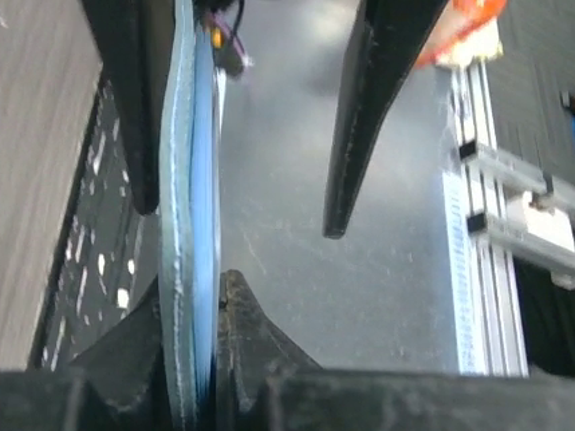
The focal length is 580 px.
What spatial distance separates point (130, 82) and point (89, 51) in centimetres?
43.8

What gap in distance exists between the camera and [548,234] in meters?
0.91

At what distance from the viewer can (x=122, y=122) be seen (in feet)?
0.50

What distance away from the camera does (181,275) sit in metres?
0.09

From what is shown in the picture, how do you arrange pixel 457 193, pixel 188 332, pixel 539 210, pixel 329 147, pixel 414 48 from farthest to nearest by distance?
pixel 539 210 → pixel 457 193 → pixel 329 147 → pixel 414 48 → pixel 188 332

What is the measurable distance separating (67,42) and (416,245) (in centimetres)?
45.8

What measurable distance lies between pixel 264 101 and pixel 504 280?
15.95 inches

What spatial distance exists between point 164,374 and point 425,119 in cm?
78.3

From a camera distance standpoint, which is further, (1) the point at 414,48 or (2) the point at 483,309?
(2) the point at 483,309

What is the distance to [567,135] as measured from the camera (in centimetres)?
309.6

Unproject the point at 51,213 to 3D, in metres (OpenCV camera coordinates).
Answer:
(-0.196, -0.002, 0.460)

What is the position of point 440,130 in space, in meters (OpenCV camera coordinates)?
(0.209, -0.119, 0.843)

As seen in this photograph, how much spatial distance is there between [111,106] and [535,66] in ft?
10.11

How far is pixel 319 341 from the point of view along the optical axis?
0.58 metres

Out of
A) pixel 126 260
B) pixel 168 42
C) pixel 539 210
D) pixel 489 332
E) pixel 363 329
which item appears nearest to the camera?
pixel 168 42

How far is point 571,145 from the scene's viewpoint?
10.105 ft

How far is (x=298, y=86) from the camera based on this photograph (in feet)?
2.29

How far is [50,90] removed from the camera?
49.8cm

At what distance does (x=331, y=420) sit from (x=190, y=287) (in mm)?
55

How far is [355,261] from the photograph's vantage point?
0.65 meters

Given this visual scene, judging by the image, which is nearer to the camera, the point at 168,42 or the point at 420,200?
the point at 168,42

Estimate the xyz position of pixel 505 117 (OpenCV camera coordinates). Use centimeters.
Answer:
(98.1, -45.1, 279.6)

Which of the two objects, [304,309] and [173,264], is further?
[304,309]
